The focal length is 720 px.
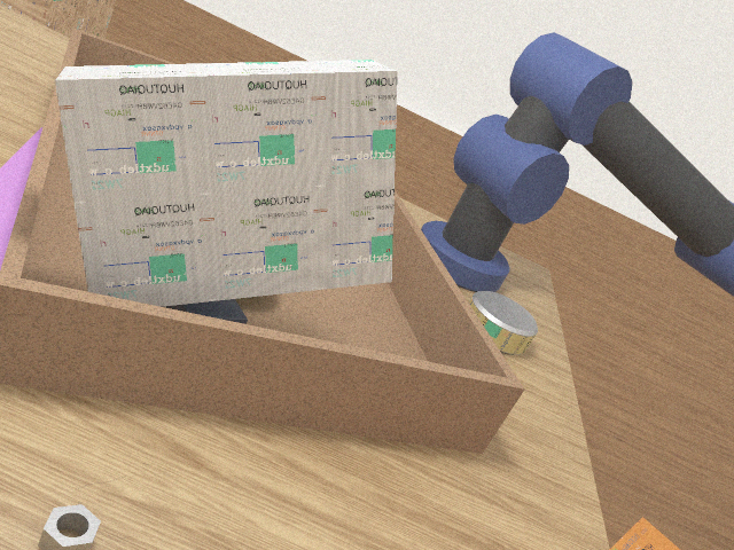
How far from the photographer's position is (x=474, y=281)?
921mm

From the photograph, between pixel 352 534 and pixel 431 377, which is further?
pixel 431 377

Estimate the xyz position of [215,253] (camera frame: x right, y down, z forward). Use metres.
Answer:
(-0.108, -0.015, 0.512)

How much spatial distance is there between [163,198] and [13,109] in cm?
44.5

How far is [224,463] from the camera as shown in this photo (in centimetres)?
49.0

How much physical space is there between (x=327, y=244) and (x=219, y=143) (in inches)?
4.24

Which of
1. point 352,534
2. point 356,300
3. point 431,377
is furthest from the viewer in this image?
point 356,300

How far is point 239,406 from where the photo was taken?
1.734ft

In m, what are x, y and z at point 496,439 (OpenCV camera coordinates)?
(0.118, 0.150, 0.658)

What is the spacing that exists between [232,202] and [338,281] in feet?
0.335

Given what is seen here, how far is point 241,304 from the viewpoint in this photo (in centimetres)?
66.5

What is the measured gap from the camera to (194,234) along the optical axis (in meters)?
0.502

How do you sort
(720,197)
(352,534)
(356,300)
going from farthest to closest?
(720,197)
(356,300)
(352,534)

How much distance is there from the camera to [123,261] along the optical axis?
496 millimetres

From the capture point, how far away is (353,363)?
53.5cm

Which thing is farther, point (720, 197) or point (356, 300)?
point (720, 197)

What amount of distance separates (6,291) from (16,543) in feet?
0.478

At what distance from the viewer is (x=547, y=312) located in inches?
38.72

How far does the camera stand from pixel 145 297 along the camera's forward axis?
0.510 m

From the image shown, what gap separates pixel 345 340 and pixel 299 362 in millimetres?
169

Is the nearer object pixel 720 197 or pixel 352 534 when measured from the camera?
pixel 352 534

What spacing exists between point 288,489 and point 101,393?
143mm

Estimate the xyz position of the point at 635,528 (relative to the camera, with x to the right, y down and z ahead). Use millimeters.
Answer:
(176, 166, 471)
